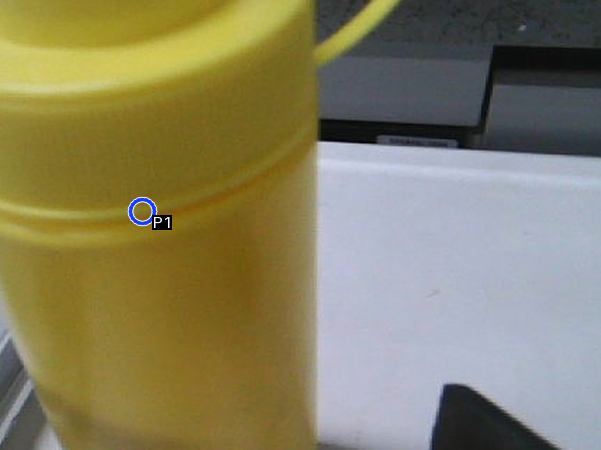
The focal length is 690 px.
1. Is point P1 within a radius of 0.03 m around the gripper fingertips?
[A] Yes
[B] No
[B]
